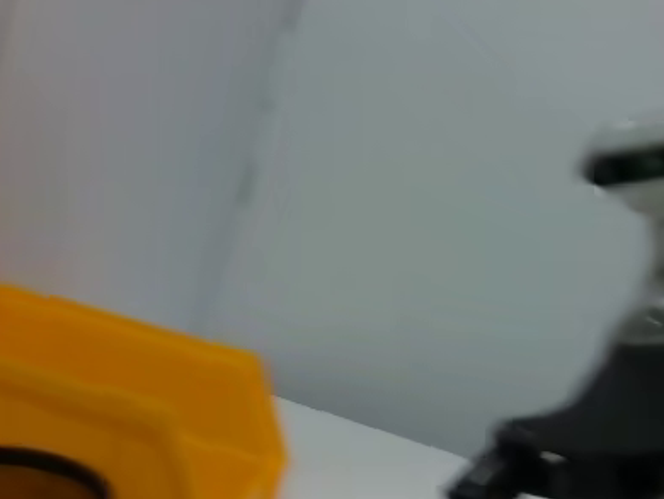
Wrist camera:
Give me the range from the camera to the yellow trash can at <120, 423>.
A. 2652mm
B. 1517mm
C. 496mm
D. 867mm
C. 496mm
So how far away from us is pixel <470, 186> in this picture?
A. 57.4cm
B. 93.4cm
B. 93.4cm
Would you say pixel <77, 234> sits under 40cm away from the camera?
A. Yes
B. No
B. No
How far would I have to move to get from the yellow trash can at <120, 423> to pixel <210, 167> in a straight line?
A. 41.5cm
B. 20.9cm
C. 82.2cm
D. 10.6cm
A. 41.5cm
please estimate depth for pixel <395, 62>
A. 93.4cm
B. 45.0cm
A. 93.4cm
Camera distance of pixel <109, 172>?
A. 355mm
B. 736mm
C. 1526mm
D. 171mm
B. 736mm
